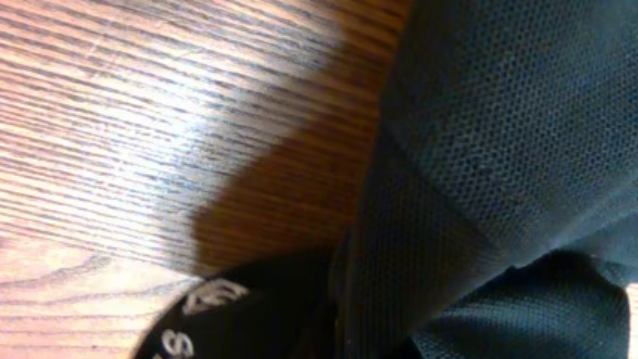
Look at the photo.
### How far from the camera would you say the point at (515,218) is?
9.4 centimeters

### Which is further into the scene, the point at (424,221) or the point at (154,103)?
the point at (154,103)

### Could you estimate how far the point at (295,39) is from the camera?
11.6 centimeters

### Of the point at (285,26) and the point at (12,315), which one is farther from the camera?
the point at (12,315)

